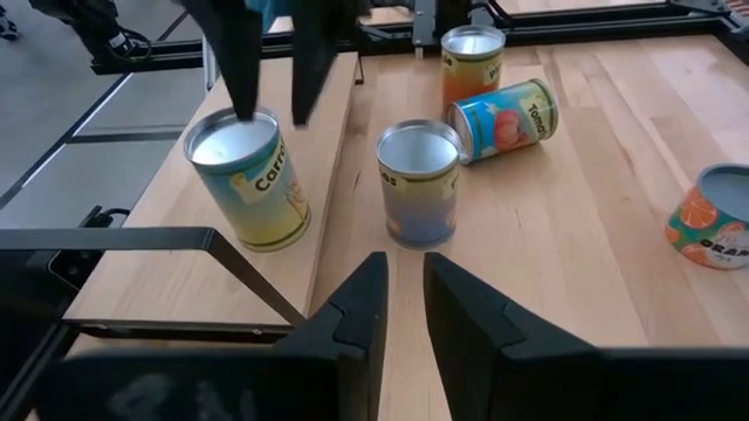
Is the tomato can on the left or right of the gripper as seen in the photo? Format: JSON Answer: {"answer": "right"}
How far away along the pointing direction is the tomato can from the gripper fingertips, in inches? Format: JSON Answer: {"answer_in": 11.5}
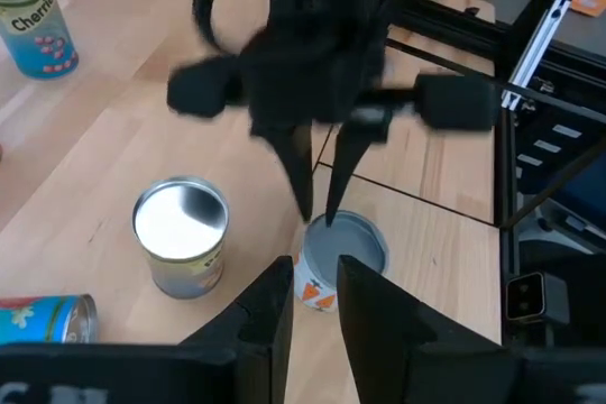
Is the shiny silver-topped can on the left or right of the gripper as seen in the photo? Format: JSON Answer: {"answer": "left"}
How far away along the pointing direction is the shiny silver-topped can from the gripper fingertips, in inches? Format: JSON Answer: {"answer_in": 5.6}
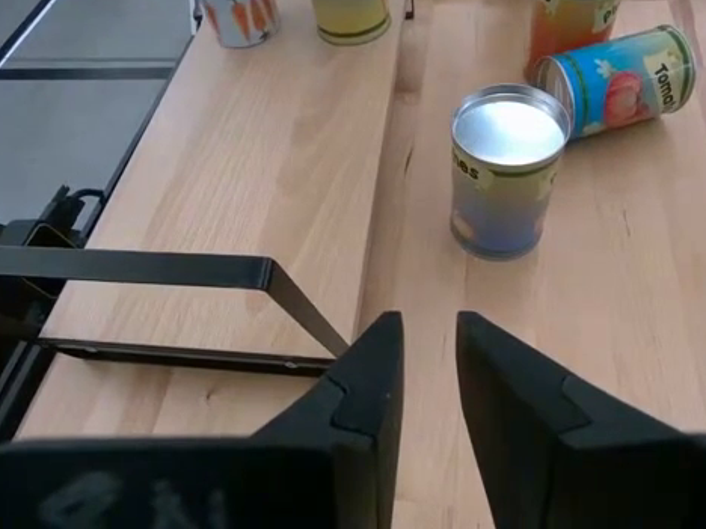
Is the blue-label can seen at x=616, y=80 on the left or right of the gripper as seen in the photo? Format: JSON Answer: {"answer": "right"}
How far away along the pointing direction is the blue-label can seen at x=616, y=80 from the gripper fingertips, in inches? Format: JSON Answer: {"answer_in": 10.9}
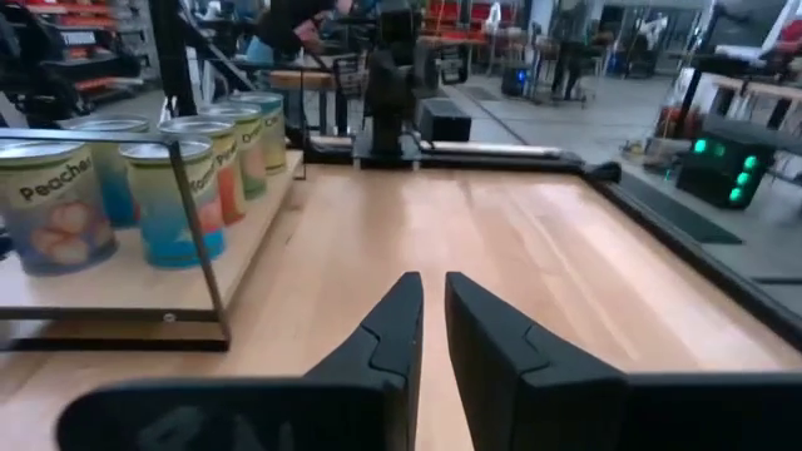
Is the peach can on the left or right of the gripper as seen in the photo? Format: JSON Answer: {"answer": "left"}
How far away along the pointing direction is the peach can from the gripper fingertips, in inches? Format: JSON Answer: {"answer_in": 7.8}
